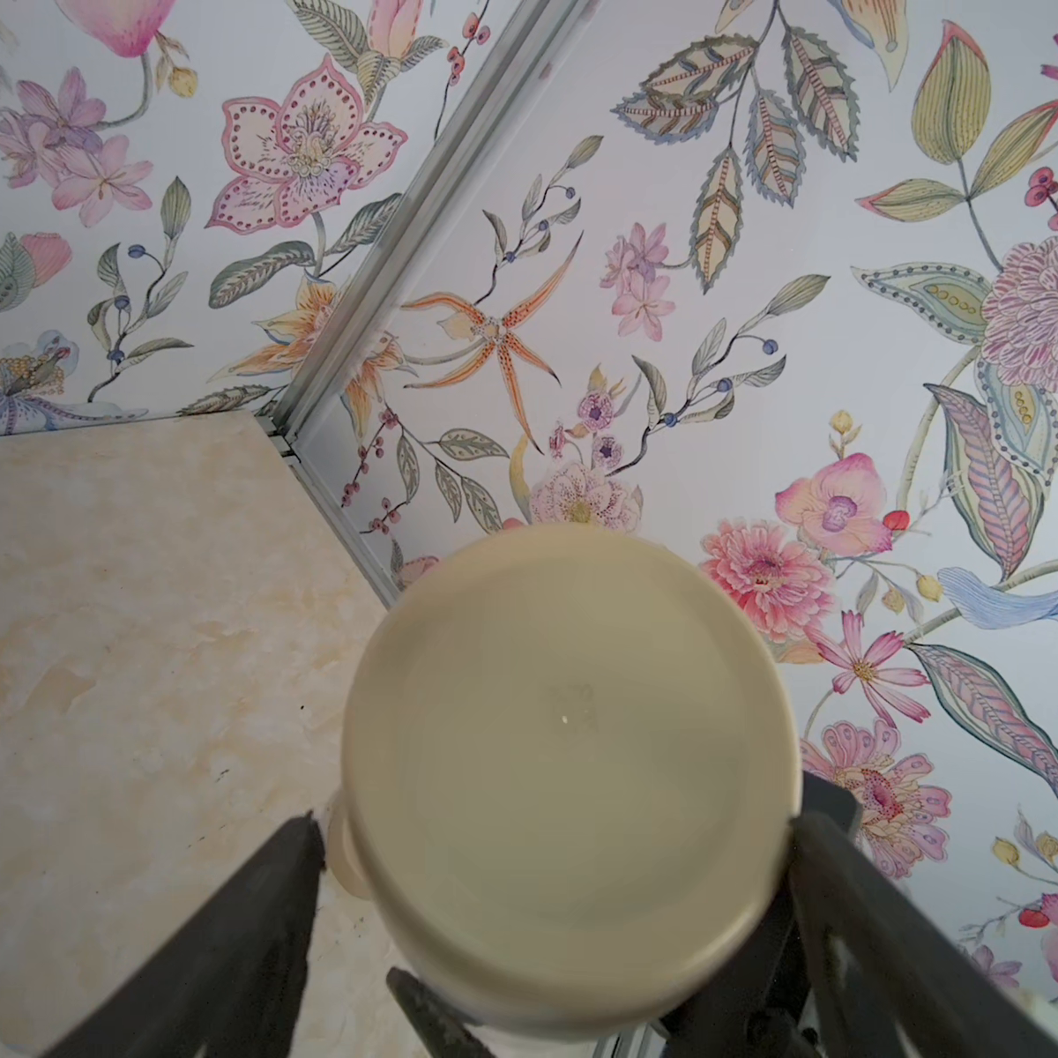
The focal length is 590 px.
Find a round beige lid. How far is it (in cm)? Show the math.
Location: (576, 777)
Endpoints: (358, 849), (786, 700)
Span in the image = √((786 − 358)² + (849 − 700)²) = 453 px
True span ≈ 7.1 cm
Distance from the camera = focal length × true span ÷ span in the image = 590 × 7.1 ÷ 453 = 9.2 cm
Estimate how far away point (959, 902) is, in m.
0.543
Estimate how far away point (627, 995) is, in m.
0.079
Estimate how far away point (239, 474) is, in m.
0.633
